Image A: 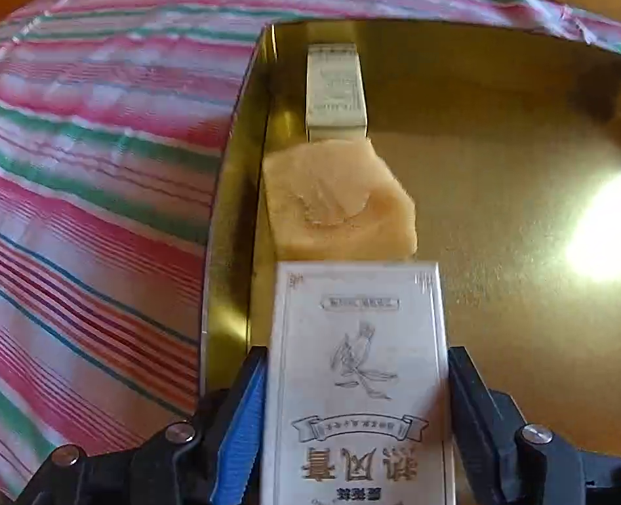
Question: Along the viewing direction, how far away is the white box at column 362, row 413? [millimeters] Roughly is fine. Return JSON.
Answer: {"answer_mm": 96}

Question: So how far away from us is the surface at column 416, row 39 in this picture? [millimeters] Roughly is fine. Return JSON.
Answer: {"answer_mm": 220}

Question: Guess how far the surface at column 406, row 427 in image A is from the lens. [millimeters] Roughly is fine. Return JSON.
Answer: {"answer_mm": 92}

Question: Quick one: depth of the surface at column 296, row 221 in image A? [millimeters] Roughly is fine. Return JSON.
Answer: {"answer_mm": 157}

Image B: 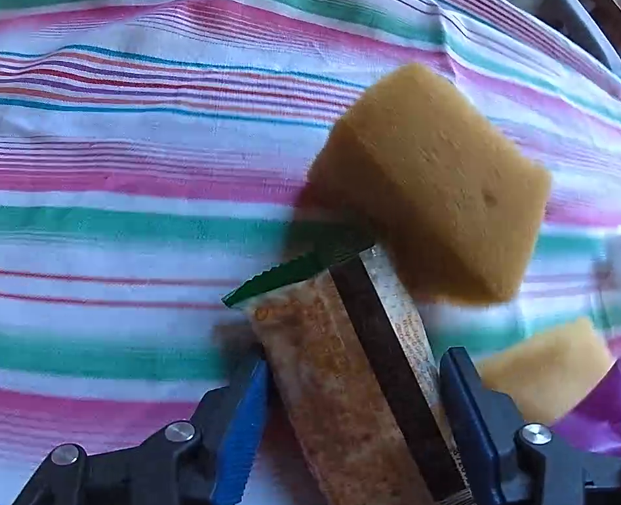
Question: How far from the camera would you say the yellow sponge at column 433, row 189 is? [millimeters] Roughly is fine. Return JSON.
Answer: {"answer_mm": 115}

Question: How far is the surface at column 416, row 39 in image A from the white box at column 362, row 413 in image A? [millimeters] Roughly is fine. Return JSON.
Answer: {"answer_mm": 219}

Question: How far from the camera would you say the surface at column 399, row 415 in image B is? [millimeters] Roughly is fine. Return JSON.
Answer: {"answer_mm": 98}

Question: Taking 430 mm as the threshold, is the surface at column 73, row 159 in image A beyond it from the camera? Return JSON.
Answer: {"answer": false}

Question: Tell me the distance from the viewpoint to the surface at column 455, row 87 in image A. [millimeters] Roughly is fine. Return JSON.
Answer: {"answer_mm": 245}

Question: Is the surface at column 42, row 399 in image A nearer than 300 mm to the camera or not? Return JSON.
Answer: {"answer": true}

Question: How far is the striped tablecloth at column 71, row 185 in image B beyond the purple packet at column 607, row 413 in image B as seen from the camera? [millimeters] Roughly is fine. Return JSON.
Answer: {"answer_mm": 41}

